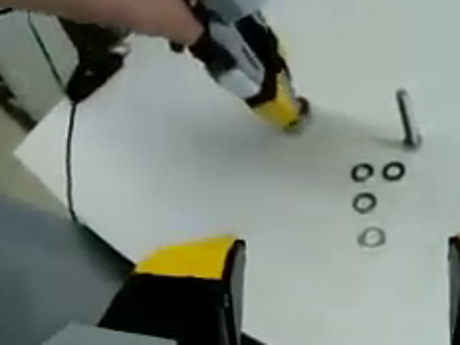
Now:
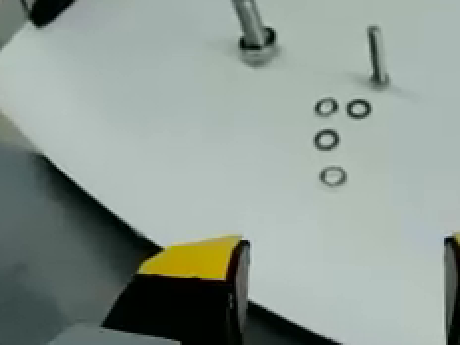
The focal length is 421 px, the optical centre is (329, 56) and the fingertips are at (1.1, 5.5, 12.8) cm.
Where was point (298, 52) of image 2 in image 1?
[332, 119]
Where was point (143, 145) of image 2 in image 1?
[185, 215]
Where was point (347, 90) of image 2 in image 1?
[382, 154]
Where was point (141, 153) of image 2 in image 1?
[183, 223]
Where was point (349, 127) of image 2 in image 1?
[386, 190]
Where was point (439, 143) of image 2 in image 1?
out of view
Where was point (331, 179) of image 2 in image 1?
[370, 240]
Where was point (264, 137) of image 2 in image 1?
[303, 204]
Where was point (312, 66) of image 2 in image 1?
[346, 132]
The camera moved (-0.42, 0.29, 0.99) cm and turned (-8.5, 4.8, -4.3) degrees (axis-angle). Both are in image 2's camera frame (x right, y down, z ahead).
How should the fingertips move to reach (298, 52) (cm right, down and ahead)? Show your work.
In image 1: (332, 119)
Lens distortion: small
Without the rotation = (332, 119) rotated by (8.5, -4.8, 4.3) degrees = (294, 55)
Parallax in x = 294 - 298 = -4 px, too small to triangulate
Estimated depth ≈ 38.2 cm
Right of the camera = (x - centre x) * depth / focal length = (298 - 329) * 38.2 / 421 = -2.8 cm
Down from the camera = (y - centre y) * depth / focal length = (52 - 56) * 38.2 / 421 = -0.4 cm
Offset = (right, down, depth) - fingertips = (-2.8, -0.4, 38.2) - (1.1, 5.5, 12.8) = (-3.9, -5.9, 25.4) cm
Would closing now pinch that exact spot? no
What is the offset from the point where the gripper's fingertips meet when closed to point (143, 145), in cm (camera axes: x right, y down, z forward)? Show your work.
In image 1: (185, 215)
Lens distortion: too large to triangulate
Estimated depth ≈ 33.0 cm
Right of the camera ≈ -15.9 cm
Down from the camera ≈ 7.7 cm
Offset = (right, down, depth) - fingertips = (-15.9, 7.7, 33.0) - (1.1, 5.5, 12.8) = (-17.0, 2.2, 20.2) cm
Would closing now pinch that exact spot? no
